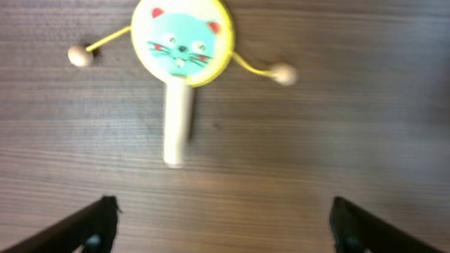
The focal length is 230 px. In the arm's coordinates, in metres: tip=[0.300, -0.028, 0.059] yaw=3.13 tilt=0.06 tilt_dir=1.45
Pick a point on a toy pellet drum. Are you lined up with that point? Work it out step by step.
Toy pellet drum: pixel (181, 30)
Where the gripper would land: (225, 127)
Offset right in the image ≈ -0.023 m
Offset up in the image ≈ 0.063 m
Image right, in the arm's axes = (cos(yaw), sin(yaw)) = (cos(3.13), sin(3.13)) = (-1.000, 0.012)
Image up, in the arm's axes = (-sin(yaw), cos(yaw)) = (-0.012, -1.000)
Move = offset right * image right + offset up * image up = -0.023 * (-1.000, 0.012) + 0.063 * (-0.012, -1.000) = (0.022, -0.063) m
Target = tip + move = (0.300, -0.028) + (0.022, -0.063) = (0.322, -0.091) m
Distance to move = sqrt(0.022^2 + (-0.063)^2) = 0.067 m
Lined up (within 0.02 m)? 0.067 >= 0.02, so no
